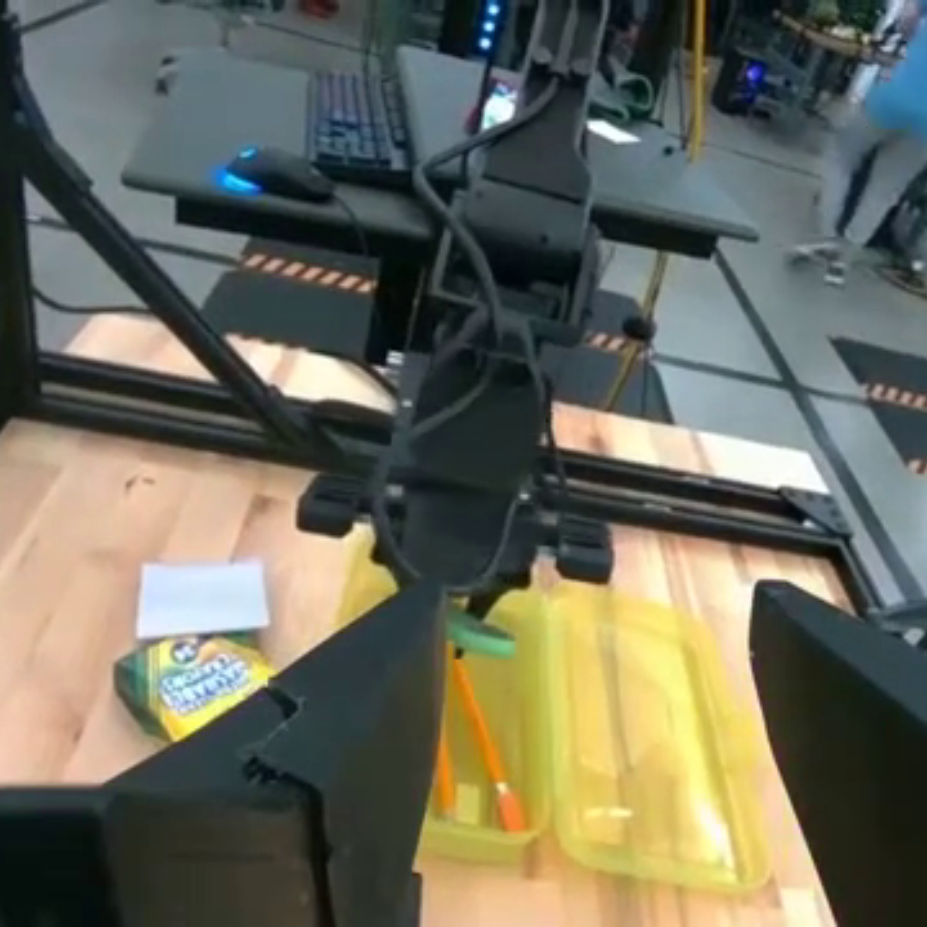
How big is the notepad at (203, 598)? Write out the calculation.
Physical span ≈ 7.6 cm
Opposite edges: (141, 601), (267, 595)
Apparent span = sqrt((267 - 141)^2 + (601 - 595)^2) = 126 px
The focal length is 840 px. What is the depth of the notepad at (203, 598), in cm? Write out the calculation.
Depth = focal length * physical span / apparent span = 840 * 7.6 / 126 = 50.7 cm
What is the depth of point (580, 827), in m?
0.50
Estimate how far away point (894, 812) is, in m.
0.07
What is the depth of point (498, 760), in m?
0.51
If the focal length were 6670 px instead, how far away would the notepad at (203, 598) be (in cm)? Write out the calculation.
Depth = focal length * physical span / apparent span = 6670 * 7.6 / 126 = 402.3 cm
